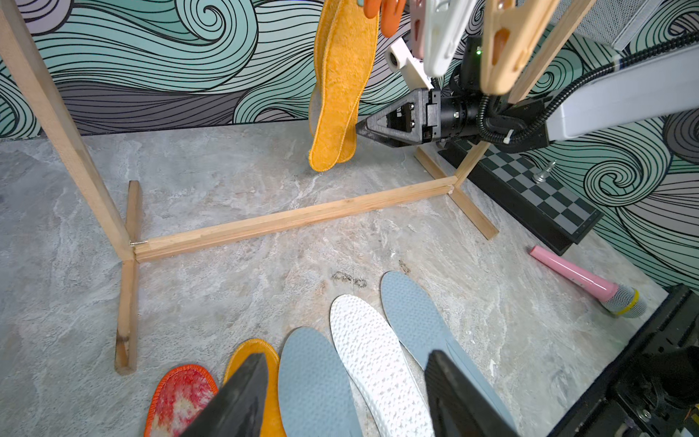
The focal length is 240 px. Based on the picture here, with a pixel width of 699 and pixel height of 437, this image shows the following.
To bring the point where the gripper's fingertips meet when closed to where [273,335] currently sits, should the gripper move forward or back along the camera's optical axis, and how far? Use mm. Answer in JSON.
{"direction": "forward", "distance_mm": 218}

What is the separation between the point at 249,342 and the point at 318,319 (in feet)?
0.293

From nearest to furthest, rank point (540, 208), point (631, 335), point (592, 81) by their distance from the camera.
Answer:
point (592, 81) → point (631, 335) → point (540, 208)

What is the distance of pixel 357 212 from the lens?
1.534ft

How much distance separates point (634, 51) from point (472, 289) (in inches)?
24.75

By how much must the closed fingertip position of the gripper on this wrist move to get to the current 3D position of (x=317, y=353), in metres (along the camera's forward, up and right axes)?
(0.214, -0.104, -0.036)

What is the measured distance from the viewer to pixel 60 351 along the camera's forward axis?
0.858 ft

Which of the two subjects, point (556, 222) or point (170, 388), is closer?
point (170, 388)

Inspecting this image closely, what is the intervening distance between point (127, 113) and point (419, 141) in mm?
572

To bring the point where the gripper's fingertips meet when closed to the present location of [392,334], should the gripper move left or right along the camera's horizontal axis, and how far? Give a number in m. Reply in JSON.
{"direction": "right", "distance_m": 0.066}

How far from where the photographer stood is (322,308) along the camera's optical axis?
34.8 cm

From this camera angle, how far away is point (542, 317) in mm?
413

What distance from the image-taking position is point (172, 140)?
1.615ft

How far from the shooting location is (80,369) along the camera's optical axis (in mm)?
256

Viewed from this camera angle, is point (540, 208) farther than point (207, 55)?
Yes

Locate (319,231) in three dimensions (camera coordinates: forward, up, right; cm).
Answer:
(42.8, -1.5, -4.5)

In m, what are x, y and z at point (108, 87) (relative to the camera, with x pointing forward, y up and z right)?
(0.453, 0.236, -0.440)

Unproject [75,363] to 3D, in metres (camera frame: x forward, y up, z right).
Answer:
(0.258, -0.140, -0.287)

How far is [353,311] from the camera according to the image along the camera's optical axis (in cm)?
35.0

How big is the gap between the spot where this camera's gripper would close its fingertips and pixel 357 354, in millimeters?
248

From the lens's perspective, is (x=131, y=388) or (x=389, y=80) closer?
(x=131, y=388)

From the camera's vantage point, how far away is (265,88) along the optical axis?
0.586m

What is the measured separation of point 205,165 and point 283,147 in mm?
162

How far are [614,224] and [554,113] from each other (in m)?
0.539

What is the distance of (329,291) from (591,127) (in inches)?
15.34

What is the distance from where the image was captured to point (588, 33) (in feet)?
1.739

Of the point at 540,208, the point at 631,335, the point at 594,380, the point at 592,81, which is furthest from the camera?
the point at 540,208
